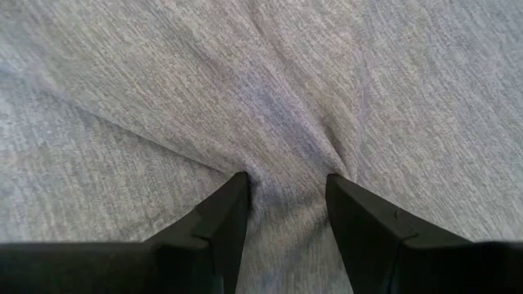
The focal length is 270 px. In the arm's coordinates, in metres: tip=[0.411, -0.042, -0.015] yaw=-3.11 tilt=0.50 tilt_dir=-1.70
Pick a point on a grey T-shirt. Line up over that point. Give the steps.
Grey T-shirt: pixel (288, 192)
Spot straight below the gripper: (286, 193)
Error right in the image ≈ -0.001 m
Error up in the image ≈ 0.001 m
Image right, in the arm's axes = (cos(yaw), sin(yaw)) = (cos(-3.11), sin(-3.11)) = (-1.000, -0.032)
Image up, in the arm's axes = (-sin(yaw), cos(yaw)) = (0.032, -1.000)
Move = error right * image right + error up * image up = -0.001 * (-1.000, -0.032) + 0.001 * (0.032, -1.000) = (0.001, -0.001) m
New position = tip + move = (0.411, -0.042) + (0.001, -0.001) = (0.412, -0.043) m
Distance to move = sqrt(0.001^2 + (-0.001)^2) = 0.001 m
Already lined up (within 0.02 m)? 0.001 < 0.02, so yes
